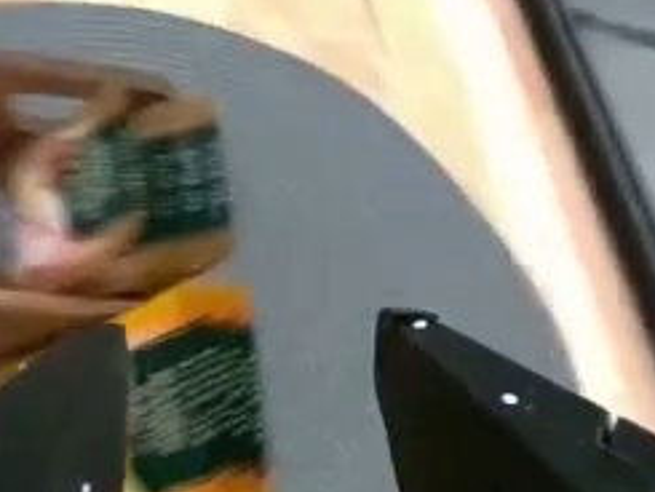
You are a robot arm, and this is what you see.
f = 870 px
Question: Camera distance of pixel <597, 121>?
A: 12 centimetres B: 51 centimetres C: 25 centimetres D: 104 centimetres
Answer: B

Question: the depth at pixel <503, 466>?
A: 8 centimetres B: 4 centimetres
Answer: A

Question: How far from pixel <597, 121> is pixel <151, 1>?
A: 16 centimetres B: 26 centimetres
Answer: B

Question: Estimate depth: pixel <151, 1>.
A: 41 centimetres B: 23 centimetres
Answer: A

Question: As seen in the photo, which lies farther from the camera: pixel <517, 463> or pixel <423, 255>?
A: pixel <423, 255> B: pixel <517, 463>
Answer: A

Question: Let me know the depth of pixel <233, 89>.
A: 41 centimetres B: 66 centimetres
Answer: A

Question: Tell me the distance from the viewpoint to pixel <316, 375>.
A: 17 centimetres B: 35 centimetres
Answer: B

